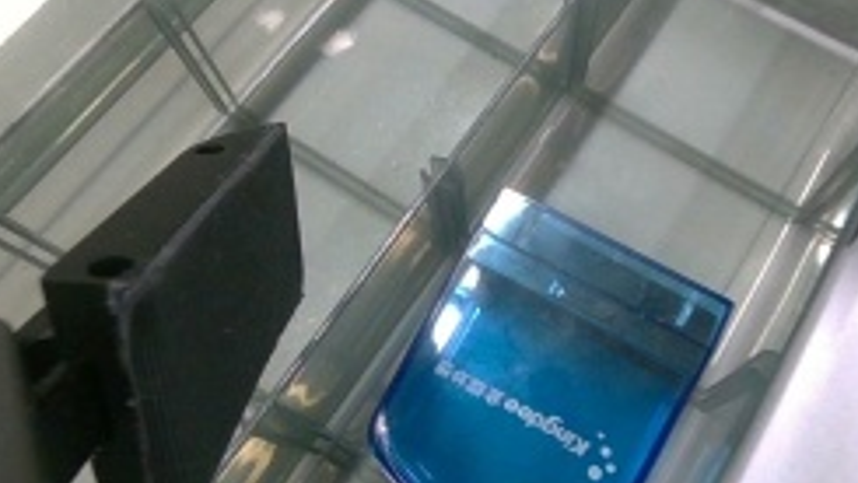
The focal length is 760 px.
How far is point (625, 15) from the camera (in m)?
0.190
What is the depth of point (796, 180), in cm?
17.8
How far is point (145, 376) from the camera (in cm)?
6.9
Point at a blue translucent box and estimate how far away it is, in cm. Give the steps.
Pixel: (565, 344)
Opposite edges: (424, 329), (656, 452)
Size in the image = √((656 - 424)² + (452 - 329)²) = 263 px
Actual size ≈ 4.9 cm
Distance from the camera = focal length · actual size / size in the image = 760 · 4.9 / 263 = 14.2 cm
